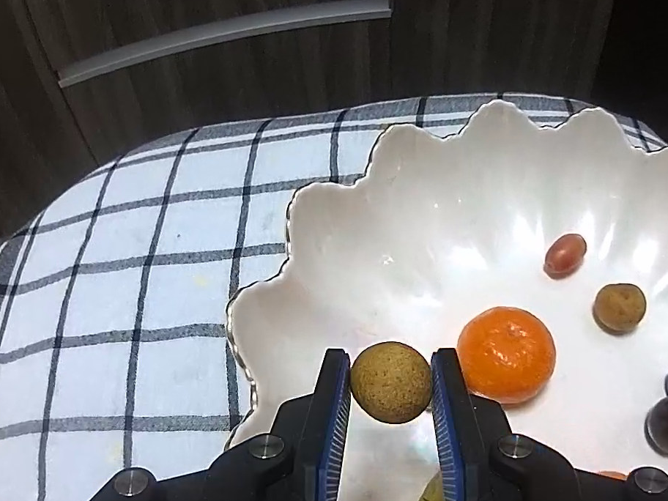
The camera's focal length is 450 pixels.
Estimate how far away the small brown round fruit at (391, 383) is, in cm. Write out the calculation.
Actual size ~ 2.2 cm
Edges: (391, 341), (391, 424)
Size in the image = 424 - 341 = 83 px
Distance from the camera = focal length * actual size / size in the image = 450 * 2.2 / 83 = 11.9 cm
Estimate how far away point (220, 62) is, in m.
0.664
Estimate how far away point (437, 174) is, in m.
0.240
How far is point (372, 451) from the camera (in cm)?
18.2
